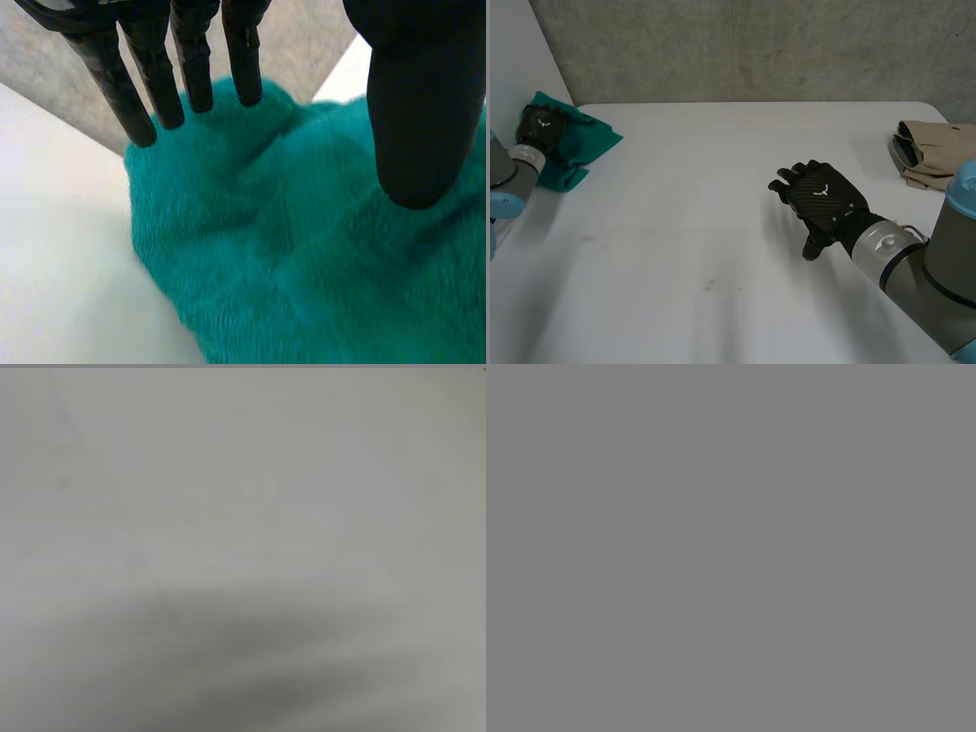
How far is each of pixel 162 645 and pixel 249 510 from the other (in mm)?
101

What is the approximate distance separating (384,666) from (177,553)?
0.317 feet

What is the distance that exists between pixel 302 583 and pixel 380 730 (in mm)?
73

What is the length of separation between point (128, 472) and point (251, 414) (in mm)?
114

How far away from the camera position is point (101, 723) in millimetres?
224

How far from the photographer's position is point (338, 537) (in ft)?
1.19

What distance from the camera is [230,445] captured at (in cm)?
37.3

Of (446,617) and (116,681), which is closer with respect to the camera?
(116,681)

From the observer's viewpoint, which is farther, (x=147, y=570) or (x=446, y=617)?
(x=446, y=617)

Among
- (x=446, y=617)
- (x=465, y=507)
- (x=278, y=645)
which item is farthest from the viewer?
(x=465, y=507)

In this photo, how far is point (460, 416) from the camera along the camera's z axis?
1.980 feet

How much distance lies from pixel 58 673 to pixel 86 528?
6.7cm

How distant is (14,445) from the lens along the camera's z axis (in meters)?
0.29

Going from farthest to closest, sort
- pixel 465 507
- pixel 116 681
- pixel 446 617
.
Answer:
pixel 465 507 → pixel 446 617 → pixel 116 681

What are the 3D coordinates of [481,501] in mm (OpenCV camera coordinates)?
(161, -33, 489)

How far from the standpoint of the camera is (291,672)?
279 mm

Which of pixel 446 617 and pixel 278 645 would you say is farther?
pixel 446 617

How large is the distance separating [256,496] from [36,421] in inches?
4.01

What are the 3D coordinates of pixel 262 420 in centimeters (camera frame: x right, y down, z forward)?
(1.2, -7.2, 41.0)

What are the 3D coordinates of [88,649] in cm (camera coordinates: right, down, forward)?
(-4.7, 3.0, 24.0)

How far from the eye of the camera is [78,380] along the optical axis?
345 mm

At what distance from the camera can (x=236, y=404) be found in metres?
0.41

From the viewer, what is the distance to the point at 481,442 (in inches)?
22.89
